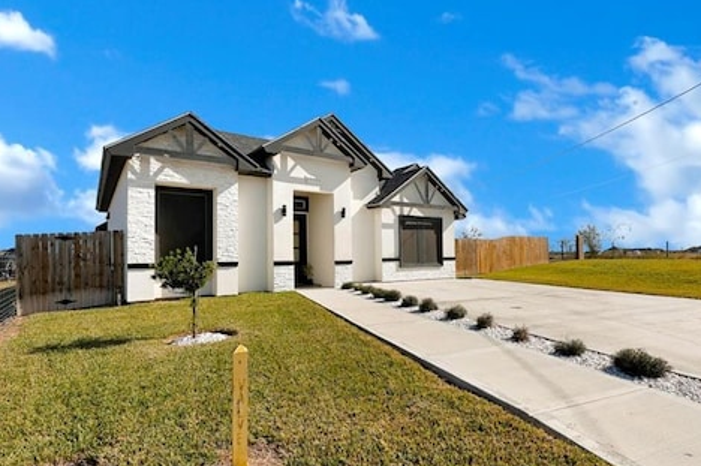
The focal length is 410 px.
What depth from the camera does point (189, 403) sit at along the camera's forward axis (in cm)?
443

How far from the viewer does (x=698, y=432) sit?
10.6ft

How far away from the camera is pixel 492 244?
22.5 metres

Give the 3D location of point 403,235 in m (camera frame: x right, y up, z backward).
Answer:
(2.37, -0.15, -17.62)

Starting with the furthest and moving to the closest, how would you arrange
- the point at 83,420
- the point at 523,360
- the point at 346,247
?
the point at 346,247, the point at 523,360, the point at 83,420

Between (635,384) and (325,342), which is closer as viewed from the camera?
(635,384)

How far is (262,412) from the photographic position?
13.5 feet

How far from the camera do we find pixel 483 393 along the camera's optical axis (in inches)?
169

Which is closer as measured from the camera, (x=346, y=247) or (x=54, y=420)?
(x=54, y=420)

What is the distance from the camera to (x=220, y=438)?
144 inches

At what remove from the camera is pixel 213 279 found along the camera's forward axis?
13.1 metres

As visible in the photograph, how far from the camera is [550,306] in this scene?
32.8 feet

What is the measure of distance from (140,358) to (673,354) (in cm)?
769

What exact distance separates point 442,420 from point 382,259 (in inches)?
521

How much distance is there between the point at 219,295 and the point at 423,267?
8.92m

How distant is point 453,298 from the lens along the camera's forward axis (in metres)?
11.7

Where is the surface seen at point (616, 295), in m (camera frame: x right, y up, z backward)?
(8.07, -1.92, -11.73)

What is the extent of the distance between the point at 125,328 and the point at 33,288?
463 centimetres

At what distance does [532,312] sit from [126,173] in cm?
1130

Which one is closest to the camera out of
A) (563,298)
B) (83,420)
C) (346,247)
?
(83,420)

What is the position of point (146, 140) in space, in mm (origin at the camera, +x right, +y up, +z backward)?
(-5657, 2583, -11934)

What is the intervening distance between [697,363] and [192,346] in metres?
7.29

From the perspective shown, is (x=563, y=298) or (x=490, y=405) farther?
(x=563, y=298)
